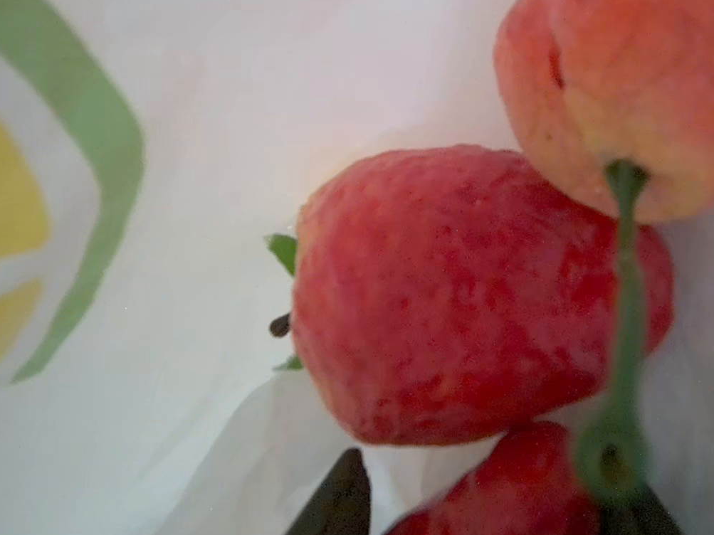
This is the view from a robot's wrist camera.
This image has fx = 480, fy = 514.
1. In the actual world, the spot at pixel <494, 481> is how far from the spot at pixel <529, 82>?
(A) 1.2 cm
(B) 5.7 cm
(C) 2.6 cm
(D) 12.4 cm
B
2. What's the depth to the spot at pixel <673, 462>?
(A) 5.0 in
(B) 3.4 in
B
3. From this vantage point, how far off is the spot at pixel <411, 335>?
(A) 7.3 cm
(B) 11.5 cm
A
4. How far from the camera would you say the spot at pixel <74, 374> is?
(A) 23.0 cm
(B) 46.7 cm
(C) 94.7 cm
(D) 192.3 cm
A
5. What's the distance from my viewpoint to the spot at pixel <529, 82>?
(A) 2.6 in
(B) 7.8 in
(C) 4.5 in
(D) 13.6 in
A
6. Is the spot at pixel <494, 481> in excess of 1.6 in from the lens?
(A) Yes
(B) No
A
